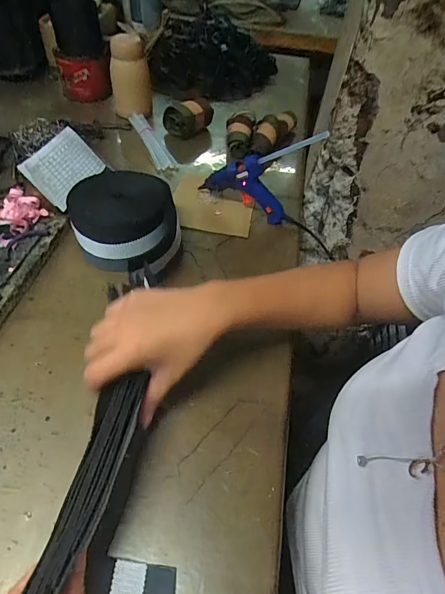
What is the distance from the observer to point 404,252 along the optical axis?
342 mm

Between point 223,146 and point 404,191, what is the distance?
0.36 metres

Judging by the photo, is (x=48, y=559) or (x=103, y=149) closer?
(x=48, y=559)

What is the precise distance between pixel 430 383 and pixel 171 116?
2.057 ft

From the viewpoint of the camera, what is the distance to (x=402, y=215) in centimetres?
51.8

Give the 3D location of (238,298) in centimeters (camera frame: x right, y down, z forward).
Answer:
(1.4, 0.2, 33.4)

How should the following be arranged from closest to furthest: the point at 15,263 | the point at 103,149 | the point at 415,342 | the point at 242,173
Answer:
the point at 415,342
the point at 15,263
the point at 242,173
the point at 103,149

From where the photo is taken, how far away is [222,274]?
528 mm

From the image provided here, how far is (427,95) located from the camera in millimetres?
399

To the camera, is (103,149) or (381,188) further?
(103,149)

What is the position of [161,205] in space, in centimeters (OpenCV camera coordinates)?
(-8.2, -12.3, 49.7)

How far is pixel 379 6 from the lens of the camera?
13.74 inches

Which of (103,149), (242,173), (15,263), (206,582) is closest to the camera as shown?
(206,582)

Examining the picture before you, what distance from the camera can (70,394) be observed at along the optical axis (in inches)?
15.32

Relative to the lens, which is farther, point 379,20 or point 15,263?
point 15,263

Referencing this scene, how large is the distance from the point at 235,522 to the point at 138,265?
0.909ft

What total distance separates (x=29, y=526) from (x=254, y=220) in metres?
0.47

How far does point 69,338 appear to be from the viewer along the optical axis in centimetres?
43.3

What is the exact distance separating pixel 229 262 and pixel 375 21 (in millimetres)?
310

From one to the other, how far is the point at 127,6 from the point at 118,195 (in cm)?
92.1

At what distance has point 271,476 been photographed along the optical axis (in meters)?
0.35

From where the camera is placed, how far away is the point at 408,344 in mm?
273

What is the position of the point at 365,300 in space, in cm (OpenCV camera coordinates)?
(14.6, 0.3, 37.9)
